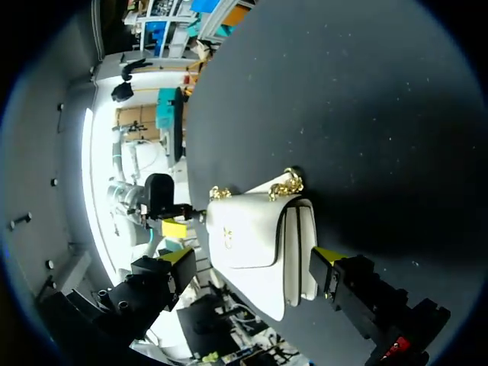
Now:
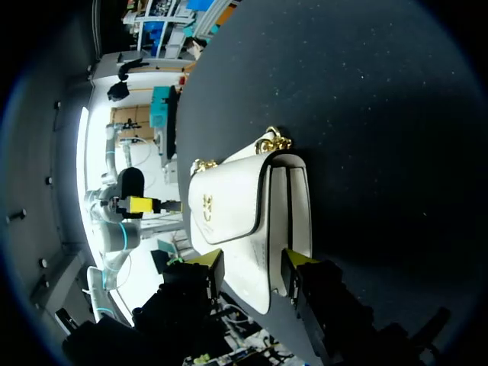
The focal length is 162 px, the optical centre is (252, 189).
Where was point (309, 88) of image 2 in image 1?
[335, 136]
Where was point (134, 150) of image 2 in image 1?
[141, 152]
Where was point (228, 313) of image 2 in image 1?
[236, 312]
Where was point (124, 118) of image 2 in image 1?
[129, 119]
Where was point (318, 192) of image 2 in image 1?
[334, 234]
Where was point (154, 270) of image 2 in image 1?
hidden
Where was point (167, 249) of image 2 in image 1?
[174, 248]
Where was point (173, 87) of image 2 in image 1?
[179, 88]
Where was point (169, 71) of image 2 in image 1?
[173, 70]
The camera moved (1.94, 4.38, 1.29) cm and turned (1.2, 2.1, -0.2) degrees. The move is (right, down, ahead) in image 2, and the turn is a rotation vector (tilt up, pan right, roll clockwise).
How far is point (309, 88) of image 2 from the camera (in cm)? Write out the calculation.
Match in image 1: (335, 136)
Lens distortion: too large to triangulate
Estimated depth ≈ 11.4 cm
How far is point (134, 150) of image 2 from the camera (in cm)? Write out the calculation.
Match in image 1: (141, 152)
Lens distortion: too large to triangulate
Estimated depth ≈ 222.2 cm
